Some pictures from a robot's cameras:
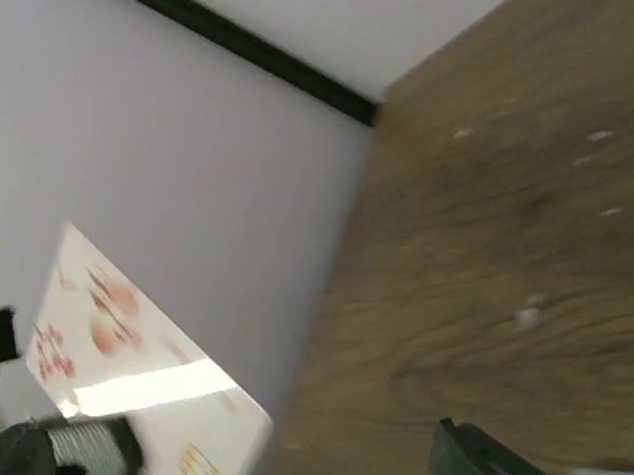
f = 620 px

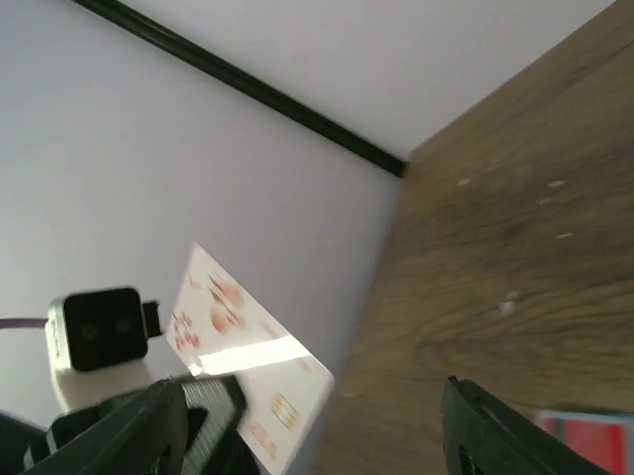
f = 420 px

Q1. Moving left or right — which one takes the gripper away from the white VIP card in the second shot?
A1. right

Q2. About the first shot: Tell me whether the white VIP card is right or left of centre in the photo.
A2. left

